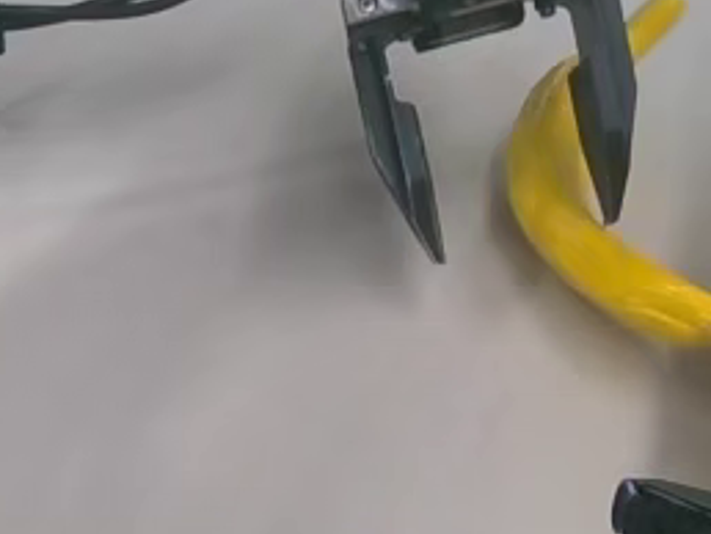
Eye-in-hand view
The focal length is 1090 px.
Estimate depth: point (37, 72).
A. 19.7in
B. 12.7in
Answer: A
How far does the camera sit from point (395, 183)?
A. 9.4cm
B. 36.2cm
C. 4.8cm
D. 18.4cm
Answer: B
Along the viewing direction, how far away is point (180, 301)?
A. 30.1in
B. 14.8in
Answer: B
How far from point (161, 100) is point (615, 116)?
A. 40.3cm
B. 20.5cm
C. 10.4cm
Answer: B
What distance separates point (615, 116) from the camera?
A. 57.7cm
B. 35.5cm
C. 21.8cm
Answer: B
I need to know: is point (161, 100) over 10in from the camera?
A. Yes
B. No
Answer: A
